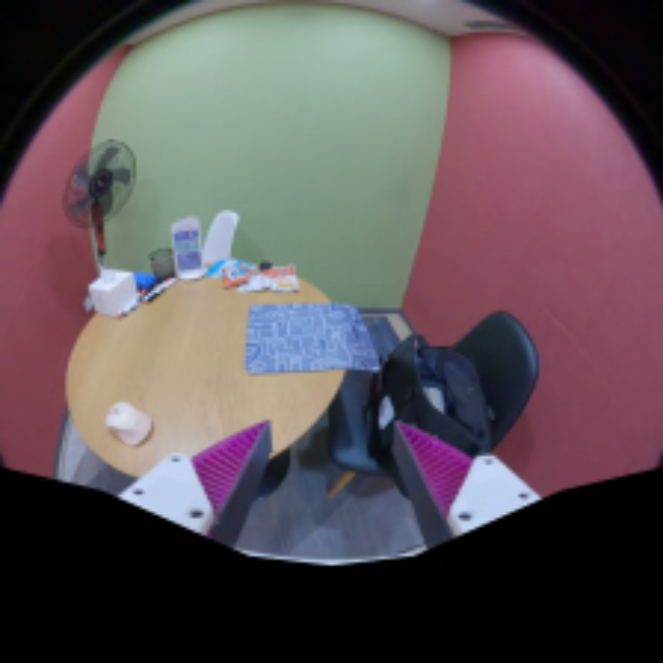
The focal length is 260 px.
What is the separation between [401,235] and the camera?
5.506ft

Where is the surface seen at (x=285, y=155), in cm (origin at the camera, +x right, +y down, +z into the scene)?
(-26.4, -99.6, 120.9)

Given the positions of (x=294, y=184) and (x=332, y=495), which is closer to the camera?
(x=332, y=495)

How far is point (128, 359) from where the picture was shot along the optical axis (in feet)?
1.50

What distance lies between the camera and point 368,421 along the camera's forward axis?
2.437 feet

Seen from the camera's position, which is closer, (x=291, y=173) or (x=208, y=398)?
(x=208, y=398)

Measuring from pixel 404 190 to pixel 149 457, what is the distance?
1797 millimetres

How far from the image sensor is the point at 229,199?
1.30m

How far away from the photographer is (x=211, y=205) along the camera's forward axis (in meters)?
1.29

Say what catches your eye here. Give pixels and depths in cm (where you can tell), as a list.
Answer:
- dark bag (451, 386): 72.9 cm
- blue patterned mat (315, 338): 60.5 cm
- round wooden table (193, 371): 47.6 cm
- white container (187, 244): 70.4 cm
- white box (113, 291): 52.7 cm
- fan (105, 184)

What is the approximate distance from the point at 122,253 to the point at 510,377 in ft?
7.03

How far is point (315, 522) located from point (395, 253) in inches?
67.20

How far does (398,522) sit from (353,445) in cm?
57.7

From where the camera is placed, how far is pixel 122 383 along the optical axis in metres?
0.41

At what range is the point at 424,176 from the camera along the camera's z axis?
4.648ft

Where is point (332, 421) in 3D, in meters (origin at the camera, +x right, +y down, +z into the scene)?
(0.003, 0.278, 0.760)

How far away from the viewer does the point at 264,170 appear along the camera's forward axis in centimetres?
124.3

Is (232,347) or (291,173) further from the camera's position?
(291,173)
